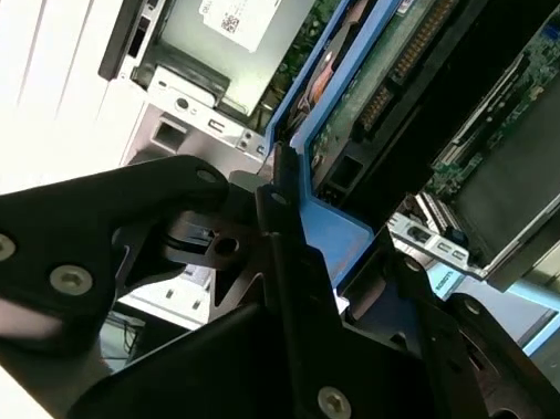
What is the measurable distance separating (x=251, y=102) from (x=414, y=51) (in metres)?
0.202

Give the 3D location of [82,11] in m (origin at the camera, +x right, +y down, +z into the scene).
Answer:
(-0.190, -0.191, 0.430)

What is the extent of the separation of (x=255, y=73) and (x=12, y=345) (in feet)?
0.862

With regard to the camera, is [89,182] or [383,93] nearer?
[89,182]

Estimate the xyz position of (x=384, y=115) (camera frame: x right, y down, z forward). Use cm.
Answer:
(3.0, -2.7, 12.7)

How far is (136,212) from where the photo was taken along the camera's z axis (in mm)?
89

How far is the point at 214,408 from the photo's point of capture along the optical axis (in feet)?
0.205

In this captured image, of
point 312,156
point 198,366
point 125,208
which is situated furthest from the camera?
point 312,156

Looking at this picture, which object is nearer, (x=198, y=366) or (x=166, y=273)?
(x=198, y=366)

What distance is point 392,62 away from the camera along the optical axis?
0.125 metres

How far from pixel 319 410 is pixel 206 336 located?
0.074 feet

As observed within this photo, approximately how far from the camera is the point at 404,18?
0.421 ft

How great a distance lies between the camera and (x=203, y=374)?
66mm

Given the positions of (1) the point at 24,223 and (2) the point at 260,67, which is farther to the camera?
(2) the point at 260,67

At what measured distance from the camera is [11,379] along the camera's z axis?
62 millimetres

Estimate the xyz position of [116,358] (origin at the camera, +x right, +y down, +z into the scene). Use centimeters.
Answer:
(-59.7, 54.7, 159.2)

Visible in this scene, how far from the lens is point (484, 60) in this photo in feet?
0.381

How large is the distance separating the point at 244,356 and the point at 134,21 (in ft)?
0.862

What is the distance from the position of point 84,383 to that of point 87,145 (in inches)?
18.90

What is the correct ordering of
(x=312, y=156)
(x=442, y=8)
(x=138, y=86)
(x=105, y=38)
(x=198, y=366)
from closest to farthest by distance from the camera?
(x=198, y=366) → (x=442, y=8) → (x=312, y=156) → (x=138, y=86) → (x=105, y=38)

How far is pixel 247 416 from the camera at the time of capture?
0.209 feet

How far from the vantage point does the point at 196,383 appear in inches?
2.55

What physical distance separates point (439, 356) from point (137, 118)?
457 millimetres
